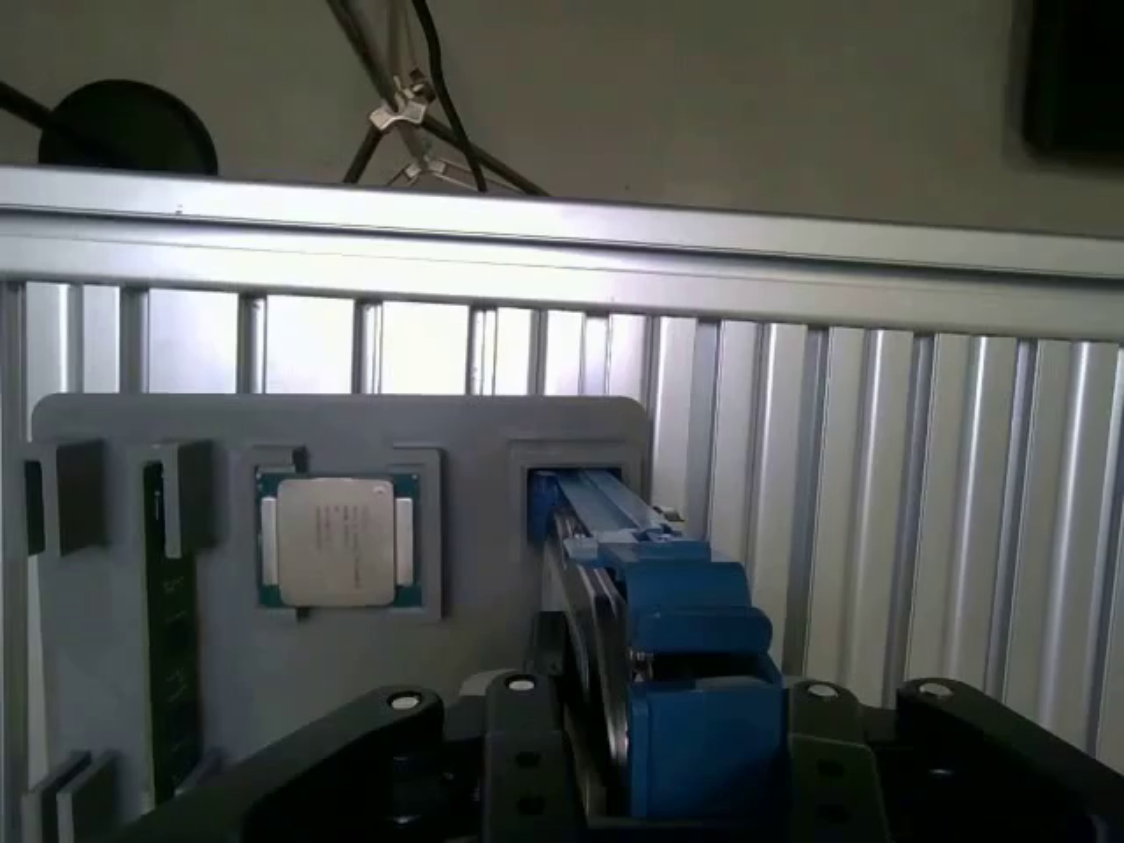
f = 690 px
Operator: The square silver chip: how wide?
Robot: 37 mm
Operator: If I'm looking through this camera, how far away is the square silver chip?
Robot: 222 mm
